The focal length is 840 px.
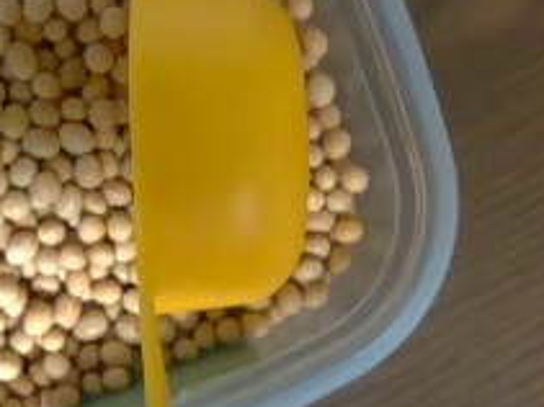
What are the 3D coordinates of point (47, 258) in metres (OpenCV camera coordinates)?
(-0.050, 0.012, 0.182)

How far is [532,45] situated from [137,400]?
0.16 m

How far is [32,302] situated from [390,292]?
7.8 cm

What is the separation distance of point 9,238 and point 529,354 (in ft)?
0.55

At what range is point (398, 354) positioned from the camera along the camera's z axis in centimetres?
25.6

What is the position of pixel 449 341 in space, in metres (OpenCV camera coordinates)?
(0.053, 0.042, 0.260)

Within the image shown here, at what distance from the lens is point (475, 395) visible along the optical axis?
10.28 inches

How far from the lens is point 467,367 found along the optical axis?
0.855 feet

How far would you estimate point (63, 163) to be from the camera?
180mm

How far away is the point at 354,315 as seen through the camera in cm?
18.0

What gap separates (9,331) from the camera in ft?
0.60

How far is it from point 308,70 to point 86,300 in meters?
0.07

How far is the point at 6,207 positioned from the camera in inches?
6.96

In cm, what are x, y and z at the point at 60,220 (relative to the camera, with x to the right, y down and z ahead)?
(-4.7, 0.4, 18.1)

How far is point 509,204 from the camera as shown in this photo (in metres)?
0.27

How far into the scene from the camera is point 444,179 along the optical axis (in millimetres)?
177
